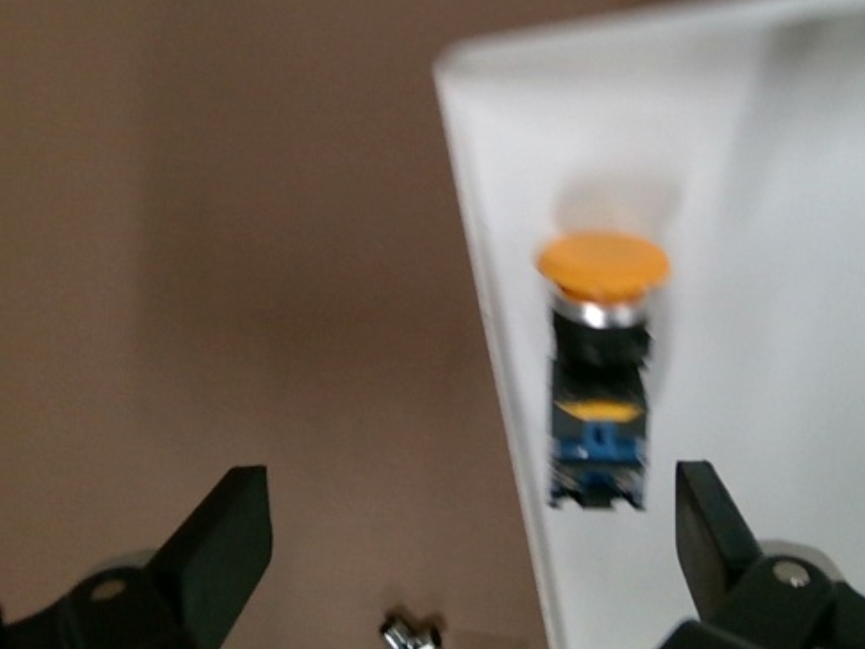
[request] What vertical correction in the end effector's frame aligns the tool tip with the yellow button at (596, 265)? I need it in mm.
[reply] 35 mm up
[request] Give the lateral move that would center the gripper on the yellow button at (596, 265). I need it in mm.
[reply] 39 mm to the right
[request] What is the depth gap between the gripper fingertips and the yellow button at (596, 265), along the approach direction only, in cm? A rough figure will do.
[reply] 9 cm
